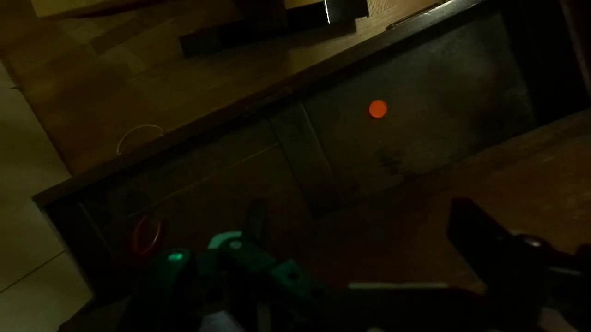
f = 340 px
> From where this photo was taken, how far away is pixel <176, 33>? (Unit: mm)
Pixel <176, 33> sits about 1219 millimetres away.
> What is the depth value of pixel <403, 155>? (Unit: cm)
The depth is 63.2 centimetres.
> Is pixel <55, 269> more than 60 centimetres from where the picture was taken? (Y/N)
Y
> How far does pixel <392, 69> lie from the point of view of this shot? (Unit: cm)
Around 59.8 centimetres.
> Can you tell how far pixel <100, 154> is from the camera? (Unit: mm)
Close to 1326 millimetres.
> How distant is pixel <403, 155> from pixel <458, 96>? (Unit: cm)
Roughly 14.1 centimetres.
